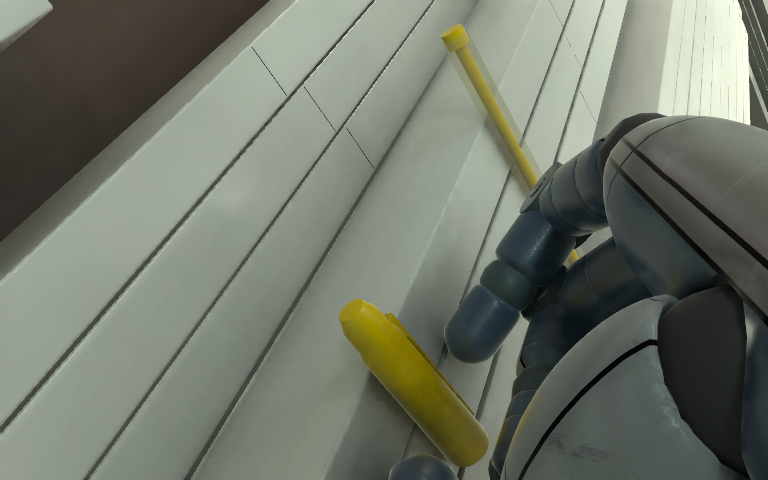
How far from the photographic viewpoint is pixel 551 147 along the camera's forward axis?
261mm

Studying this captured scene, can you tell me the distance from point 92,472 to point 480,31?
0.227 meters

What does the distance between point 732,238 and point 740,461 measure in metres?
0.025

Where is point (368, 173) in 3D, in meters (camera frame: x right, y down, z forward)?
(-0.005, -0.022, 0.236)

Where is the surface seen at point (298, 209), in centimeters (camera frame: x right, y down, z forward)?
(-2.5, -0.9, 20.5)

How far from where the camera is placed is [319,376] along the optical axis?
163mm

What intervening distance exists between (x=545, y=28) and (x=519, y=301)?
0.514 ft

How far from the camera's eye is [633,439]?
7.8 centimetres

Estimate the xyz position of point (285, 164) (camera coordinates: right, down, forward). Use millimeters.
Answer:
(-29, -22, 205)

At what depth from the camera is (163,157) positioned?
0.172 metres

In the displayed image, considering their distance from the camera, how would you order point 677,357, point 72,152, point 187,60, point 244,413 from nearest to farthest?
point 677,357, point 244,413, point 72,152, point 187,60

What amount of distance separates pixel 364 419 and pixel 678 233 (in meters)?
0.081

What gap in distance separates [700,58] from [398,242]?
16.75 inches

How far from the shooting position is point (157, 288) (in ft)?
0.533

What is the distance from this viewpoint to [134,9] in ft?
0.738

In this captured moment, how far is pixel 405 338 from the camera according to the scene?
0.488ft

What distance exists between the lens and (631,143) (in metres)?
0.115

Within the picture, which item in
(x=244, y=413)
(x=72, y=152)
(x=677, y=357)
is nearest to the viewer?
(x=677, y=357)

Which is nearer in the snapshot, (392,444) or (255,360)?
(392,444)

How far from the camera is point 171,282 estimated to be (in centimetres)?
16.6

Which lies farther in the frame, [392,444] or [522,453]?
[392,444]

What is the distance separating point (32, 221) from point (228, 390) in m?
0.064

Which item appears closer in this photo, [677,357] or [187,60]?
[677,357]
